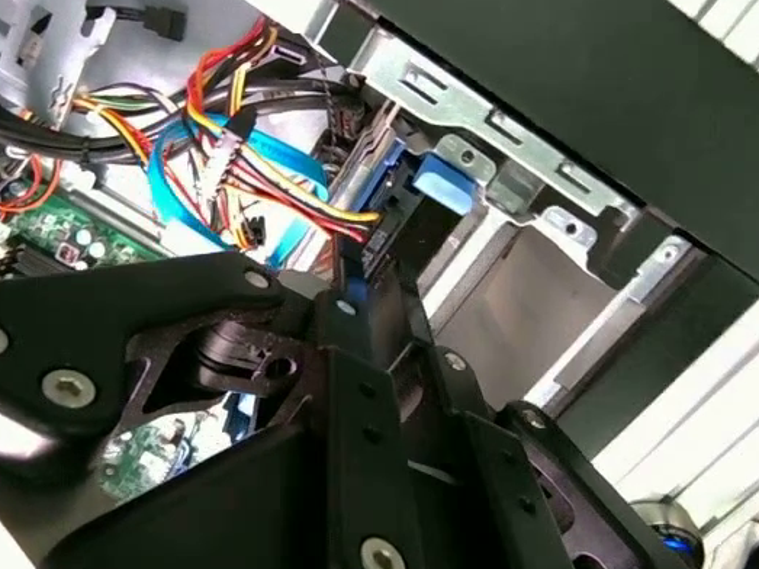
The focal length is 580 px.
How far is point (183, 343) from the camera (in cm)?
11.0
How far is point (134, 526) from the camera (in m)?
0.064
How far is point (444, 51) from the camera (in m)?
0.129
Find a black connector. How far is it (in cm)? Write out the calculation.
Location: (167, 22)
Opposite edges: (143, 17), (185, 28)
Size in pixels = √((185 − 143)² + (28 − 17)²) = 43 px
Actual size ≈ 2.1 cm
Distance from the camera = focal length × actual size ÷ size in pixels = 580 × 2.1 ÷ 43 = 28.3 cm
